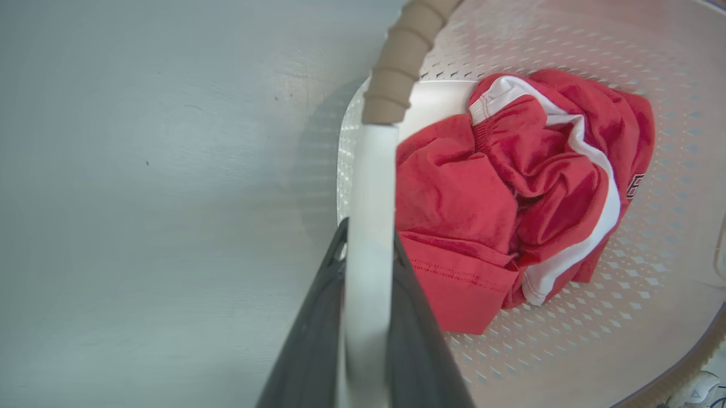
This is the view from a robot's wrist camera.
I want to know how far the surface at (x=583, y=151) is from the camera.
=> Roughly 7.0 inches from the viewpoint.
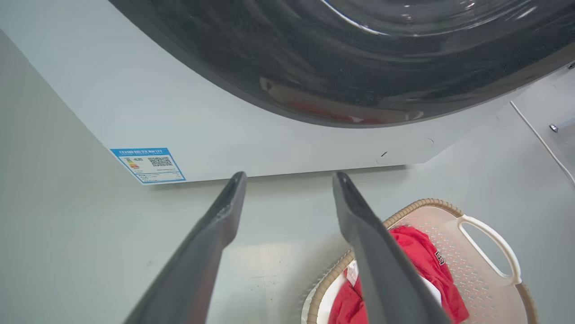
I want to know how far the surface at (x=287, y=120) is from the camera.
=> Roughly 11.4 inches from the viewpoint.
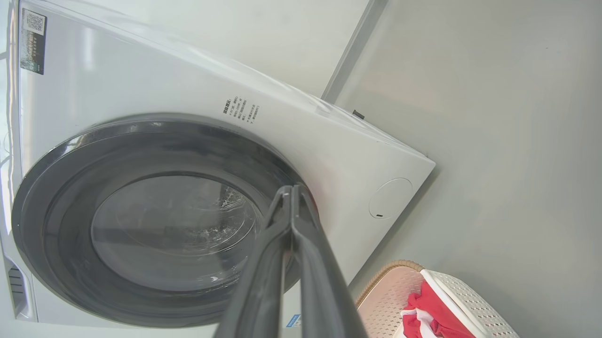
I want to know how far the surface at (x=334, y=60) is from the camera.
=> Roughly 37.3 inches from the viewpoint.
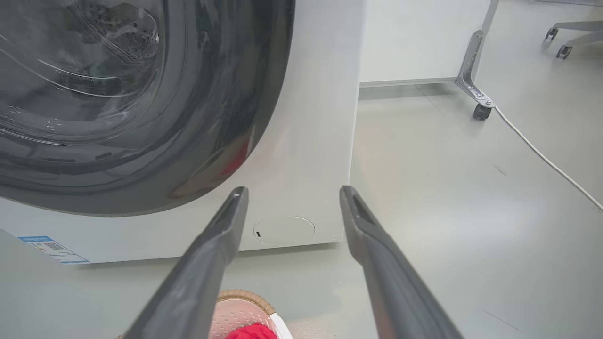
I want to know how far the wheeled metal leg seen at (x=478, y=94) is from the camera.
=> Roughly 32.2 inches from the viewpoint.
